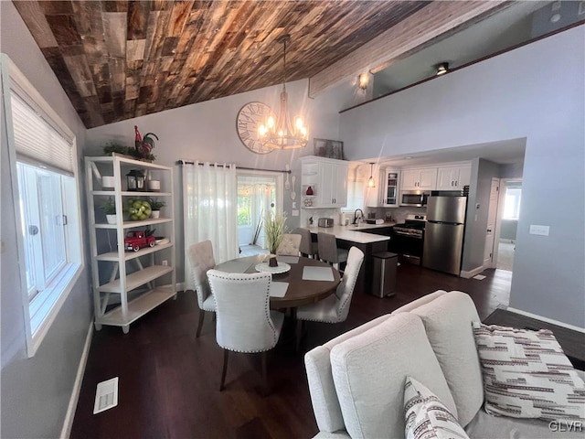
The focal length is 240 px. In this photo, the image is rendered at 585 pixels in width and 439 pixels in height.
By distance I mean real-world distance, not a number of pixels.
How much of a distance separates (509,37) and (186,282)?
263 inches

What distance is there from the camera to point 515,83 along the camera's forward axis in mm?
2918

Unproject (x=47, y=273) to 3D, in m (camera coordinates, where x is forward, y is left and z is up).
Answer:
(1.65, 1.64, -0.37)

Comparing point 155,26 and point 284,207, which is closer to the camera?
point 155,26

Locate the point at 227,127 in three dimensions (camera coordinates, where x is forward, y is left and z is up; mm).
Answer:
(3873, 1034, 1453)

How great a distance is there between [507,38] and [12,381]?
6918mm

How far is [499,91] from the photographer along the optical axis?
3045 millimetres

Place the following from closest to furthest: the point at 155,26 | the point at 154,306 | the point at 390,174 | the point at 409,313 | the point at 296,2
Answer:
1. the point at 409,313
2. the point at 155,26
3. the point at 296,2
4. the point at 154,306
5. the point at 390,174

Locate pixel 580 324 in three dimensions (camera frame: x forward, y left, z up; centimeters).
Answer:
(256, -302, -110)

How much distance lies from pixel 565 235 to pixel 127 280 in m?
4.76

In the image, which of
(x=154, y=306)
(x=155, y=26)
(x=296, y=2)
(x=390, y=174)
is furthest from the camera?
(x=390, y=174)

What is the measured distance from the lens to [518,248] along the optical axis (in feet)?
9.70

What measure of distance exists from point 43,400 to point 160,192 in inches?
91.0

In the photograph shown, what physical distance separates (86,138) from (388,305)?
4.28m

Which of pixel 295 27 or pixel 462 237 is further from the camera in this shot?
pixel 462 237

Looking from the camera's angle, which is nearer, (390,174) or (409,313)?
(409,313)

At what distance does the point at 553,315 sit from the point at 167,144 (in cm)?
515

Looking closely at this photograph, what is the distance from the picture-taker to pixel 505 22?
12.2 ft

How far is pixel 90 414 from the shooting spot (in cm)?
164

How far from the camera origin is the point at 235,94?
12.7 feet

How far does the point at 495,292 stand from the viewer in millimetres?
3877

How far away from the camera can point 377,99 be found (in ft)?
14.6

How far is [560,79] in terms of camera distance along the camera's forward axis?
259 centimetres
